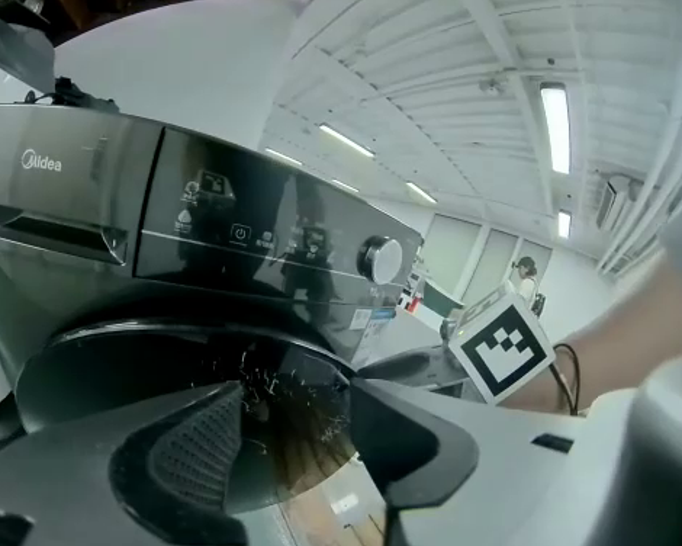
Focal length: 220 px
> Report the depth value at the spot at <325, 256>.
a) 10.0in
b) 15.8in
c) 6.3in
a
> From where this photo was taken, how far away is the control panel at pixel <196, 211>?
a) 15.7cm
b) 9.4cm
a
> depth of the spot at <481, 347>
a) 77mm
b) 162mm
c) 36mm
b
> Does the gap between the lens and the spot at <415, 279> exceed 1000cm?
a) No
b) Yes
a
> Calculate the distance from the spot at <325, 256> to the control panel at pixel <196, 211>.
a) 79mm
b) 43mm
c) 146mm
c
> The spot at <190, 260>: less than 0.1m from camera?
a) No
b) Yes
a
